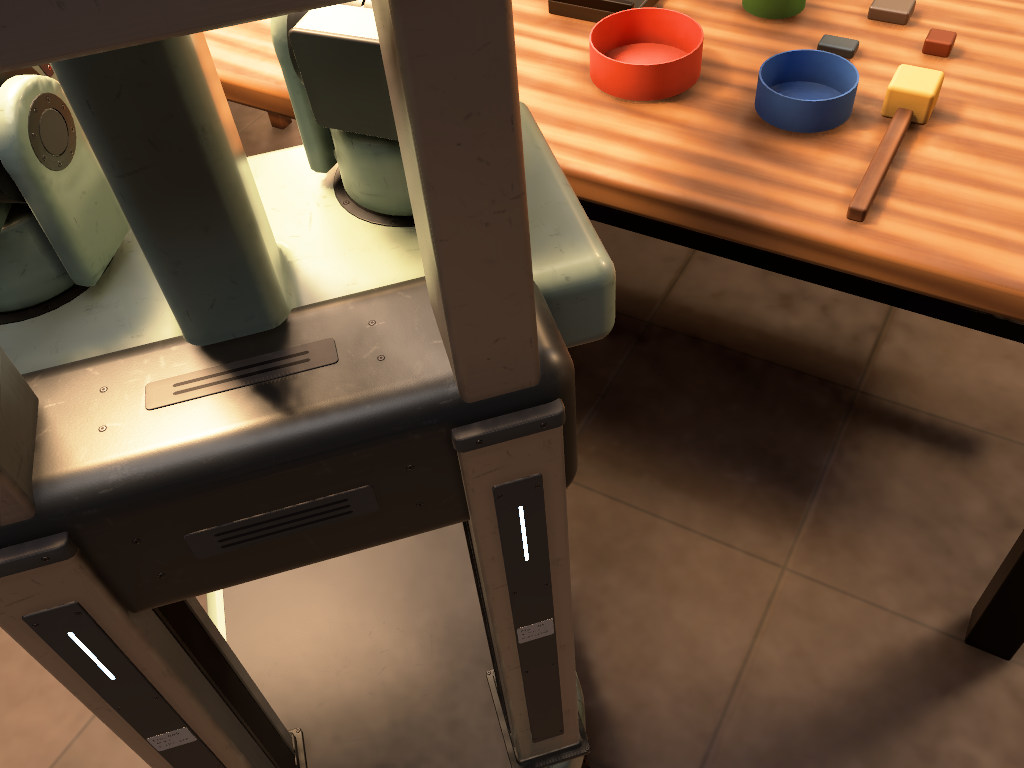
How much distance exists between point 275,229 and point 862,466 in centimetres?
129.5

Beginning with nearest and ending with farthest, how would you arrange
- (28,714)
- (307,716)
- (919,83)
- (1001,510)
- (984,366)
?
(919,83) → (307,716) → (28,714) → (1001,510) → (984,366)

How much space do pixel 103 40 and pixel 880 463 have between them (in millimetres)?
1604

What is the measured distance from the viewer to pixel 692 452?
1.766 metres

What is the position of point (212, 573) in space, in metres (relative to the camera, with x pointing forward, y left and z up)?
(0.701, 0.228, -0.144)

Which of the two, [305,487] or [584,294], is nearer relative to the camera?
[305,487]

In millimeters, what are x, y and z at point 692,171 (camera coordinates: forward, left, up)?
(1105, -217, 255)

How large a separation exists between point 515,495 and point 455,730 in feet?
1.962

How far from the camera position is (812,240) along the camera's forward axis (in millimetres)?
1024

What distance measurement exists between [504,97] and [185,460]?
1.077ft

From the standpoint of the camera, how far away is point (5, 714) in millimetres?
1522

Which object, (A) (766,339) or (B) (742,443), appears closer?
(B) (742,443)

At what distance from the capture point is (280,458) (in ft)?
2.073

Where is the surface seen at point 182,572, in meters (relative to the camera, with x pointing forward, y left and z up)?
(0.689, 0.247, -0.141)

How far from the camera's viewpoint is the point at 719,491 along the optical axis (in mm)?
1703

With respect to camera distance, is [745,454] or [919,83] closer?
[919,83]

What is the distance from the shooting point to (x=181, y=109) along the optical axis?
55.1 cm

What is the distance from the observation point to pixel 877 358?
74.27 inches

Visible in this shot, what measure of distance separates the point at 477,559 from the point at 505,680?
0.719ft

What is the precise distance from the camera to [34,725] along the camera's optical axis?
1.505 meters

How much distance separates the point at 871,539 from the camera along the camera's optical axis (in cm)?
161.4

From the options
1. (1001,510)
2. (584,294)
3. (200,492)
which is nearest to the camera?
(200,492)

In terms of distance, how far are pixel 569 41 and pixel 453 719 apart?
3.126 feet
